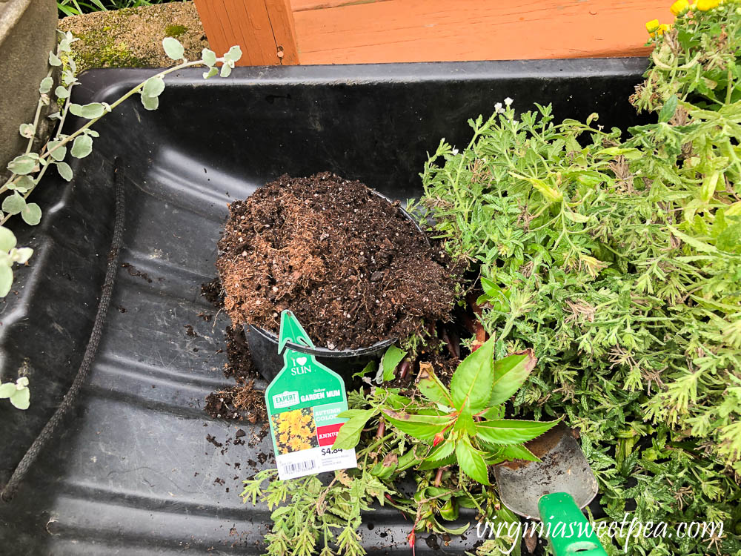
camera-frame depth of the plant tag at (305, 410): It's about 0.503 meters away.
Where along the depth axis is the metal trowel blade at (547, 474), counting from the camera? Close to 0.515 meters.
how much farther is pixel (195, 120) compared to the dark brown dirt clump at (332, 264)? Around 0.118 meters deeper.
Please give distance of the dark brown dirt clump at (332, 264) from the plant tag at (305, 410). My estimate is 0.128 meters.
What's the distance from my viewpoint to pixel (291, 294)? Depth: 0.515 meters.
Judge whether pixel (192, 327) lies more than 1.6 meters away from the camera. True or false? false
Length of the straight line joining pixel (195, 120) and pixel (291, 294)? Estimated: 0.257 meters.
